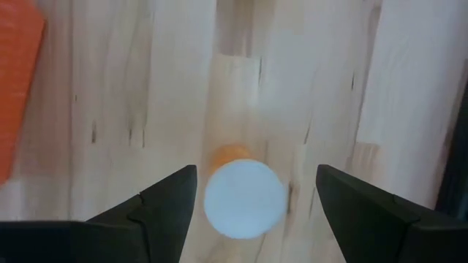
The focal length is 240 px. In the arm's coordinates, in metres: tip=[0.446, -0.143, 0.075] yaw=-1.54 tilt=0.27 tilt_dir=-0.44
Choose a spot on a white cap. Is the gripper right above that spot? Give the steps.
White cap: pixel (246, 190)
Going straight down, the gripper lands at: (250, 163)
Gap right in the image ≈ -0.001 m
Gap up in the image ≈ -0.015 m
Image right, in the arm's axes = (cos(yaw), sin(yaw)) = (cos(-1.54), sin(-1.54)) = (0.031, -1.000)
Image up, in the arm's axes = (-sin(yaw), cos(yaw)) = (1.000, 0.031)
Move = gap right × image right + gap up × image up = -0.001 × (0.031, -1.000) + (-0.015) × (1.000, 0.031) = (-0.015, 0.001) m
Goal = tip + move = (0.446, -0.143) + (-0.015, 0.001) = (0.431, -0.142) m
Length of the move = √((-0.015)² + 0.001²) = 0.015 m
Lined up (within 0.02 m)? 0.015 < 0.02, so yes
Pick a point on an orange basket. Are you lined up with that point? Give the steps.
Orange basket: pixel (22, 19)
Going straight down, the gripper lands at: (250, 163)
Gap right in the image ≈ -0.126 m
Gap up in the image ≈ 0.079 m
Image right, in the arm's axes = (cos(yaw), sin(yaw)) = (cos(-1.54), sin(-1.54)) = (0.031, -1.000)
Image up, in the arm's axes = (-sin(yaw), cos(yaw)) = (1.000, 0.031)
Move = gap right × image right + gap up × image up = -0.126 × (0.031, -1.000) + 0.079 × (1.000, 0.031) = (0.075, 0.128) m
Goal = tip + move = (0.446, -0.143) + (0.075, 0.128) = (0.521, -0.015) m
Length of the move = √(0.075² + 0.128²) = 0.148 m
Lined up (within 0.02 m)? 0.148 ≥ 0.02, so no
